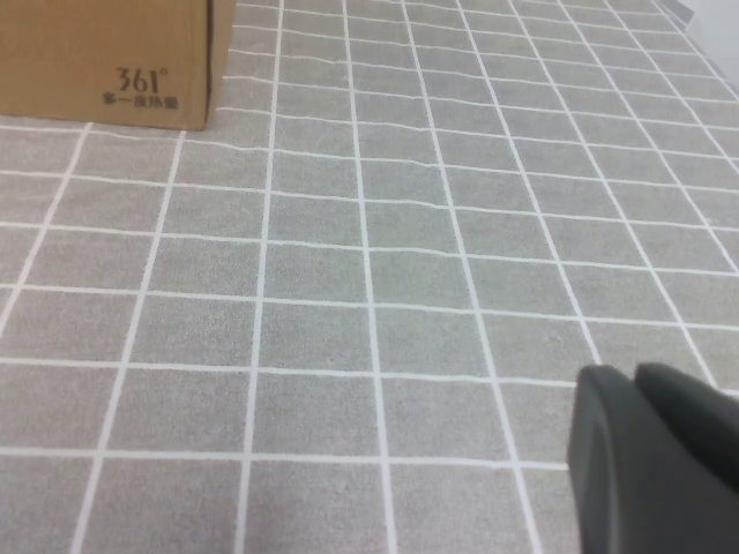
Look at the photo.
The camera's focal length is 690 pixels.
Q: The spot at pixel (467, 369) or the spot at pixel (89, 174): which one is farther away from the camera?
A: spot at pixel (89, 174)
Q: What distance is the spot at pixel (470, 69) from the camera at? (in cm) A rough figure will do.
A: 60
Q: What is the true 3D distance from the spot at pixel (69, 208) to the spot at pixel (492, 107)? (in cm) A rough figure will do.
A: 33
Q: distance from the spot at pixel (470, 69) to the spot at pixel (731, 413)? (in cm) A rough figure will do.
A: 55
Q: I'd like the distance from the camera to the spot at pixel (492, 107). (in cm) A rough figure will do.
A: 56
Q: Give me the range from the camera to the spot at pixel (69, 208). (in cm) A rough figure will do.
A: 39
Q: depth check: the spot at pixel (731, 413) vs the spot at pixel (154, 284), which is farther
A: spot at pixel (154, 284)
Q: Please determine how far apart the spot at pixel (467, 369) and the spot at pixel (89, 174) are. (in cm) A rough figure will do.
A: 25
